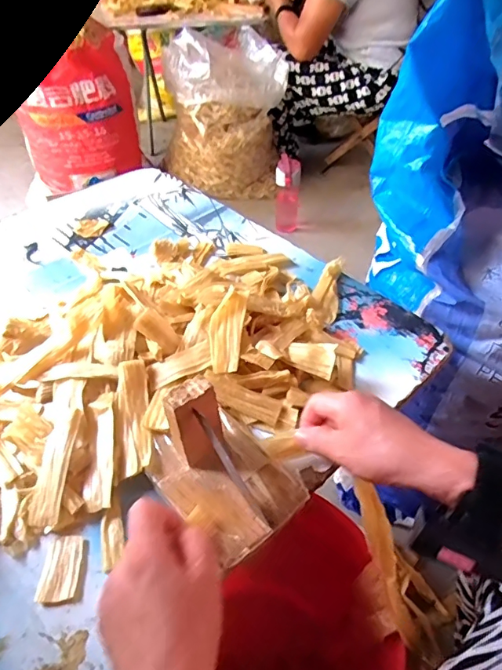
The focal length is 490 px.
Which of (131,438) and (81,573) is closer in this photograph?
(81,573)

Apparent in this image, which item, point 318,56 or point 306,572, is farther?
point 318,56

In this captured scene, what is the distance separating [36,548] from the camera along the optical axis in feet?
1.215

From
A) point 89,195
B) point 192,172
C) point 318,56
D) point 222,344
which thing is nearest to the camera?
point 222,344

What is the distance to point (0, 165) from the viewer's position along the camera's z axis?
179.9 centimetres

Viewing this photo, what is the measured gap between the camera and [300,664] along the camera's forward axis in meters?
0.687

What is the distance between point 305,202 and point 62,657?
1.590 metres

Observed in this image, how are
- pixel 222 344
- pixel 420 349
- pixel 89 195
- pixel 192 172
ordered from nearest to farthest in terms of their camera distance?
pixel 222 344 < pixel 420 349 < pixel 89 195 < pixel 192 172

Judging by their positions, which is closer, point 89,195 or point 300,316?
point 300,316

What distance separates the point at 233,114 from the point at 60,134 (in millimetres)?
476

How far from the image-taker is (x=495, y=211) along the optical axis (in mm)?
636

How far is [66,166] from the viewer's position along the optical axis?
1.367 metres

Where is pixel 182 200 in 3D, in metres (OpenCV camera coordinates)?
(-0.102, -0.201, 0.729)

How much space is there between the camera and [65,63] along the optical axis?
118.6 centimetres

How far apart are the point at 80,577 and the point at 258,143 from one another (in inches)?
52.60

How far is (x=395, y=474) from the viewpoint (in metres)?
0.351

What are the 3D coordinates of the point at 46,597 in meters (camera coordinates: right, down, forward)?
(-0.143, 0.184, 0.343)

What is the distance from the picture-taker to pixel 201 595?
291 millimetres

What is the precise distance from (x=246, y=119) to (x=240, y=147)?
90 mm

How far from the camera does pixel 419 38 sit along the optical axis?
483 millimetres

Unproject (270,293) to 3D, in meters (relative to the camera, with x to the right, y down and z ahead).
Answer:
(0.023, -0.049, 0.576)

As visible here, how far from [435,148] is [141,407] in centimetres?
42.8

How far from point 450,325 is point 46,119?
117.0 centimetres
